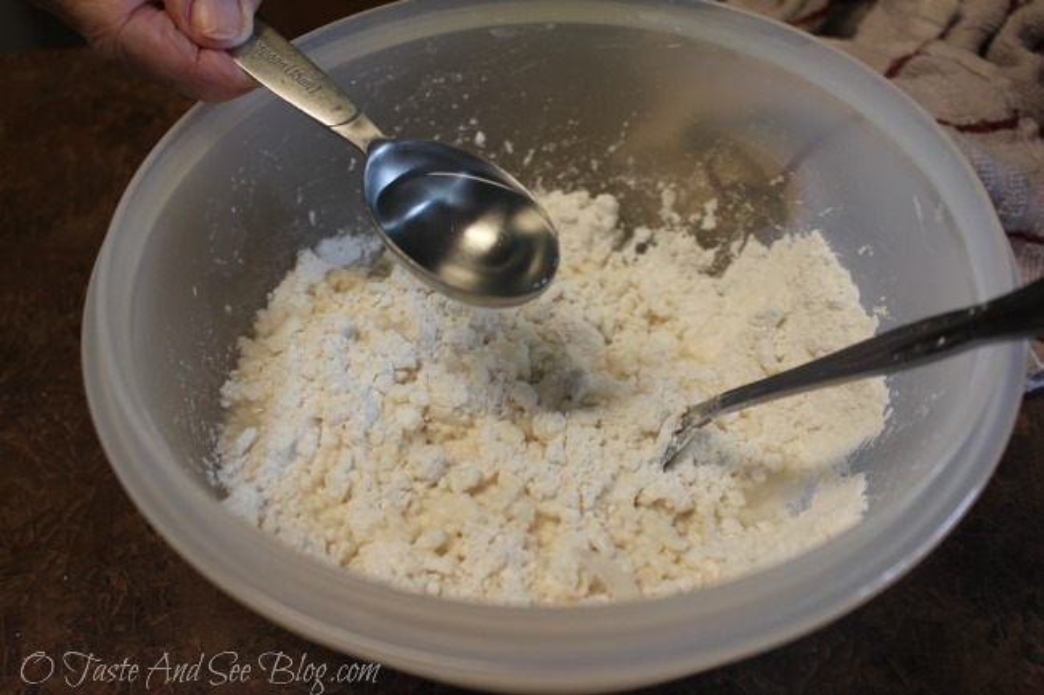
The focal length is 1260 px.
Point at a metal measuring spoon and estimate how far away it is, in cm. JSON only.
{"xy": [423, 191], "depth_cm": 34.8}
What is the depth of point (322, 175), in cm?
38.4
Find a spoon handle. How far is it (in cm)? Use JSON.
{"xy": [302, 84], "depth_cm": 32.9}
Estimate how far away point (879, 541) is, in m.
0.28
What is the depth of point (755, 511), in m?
0.34
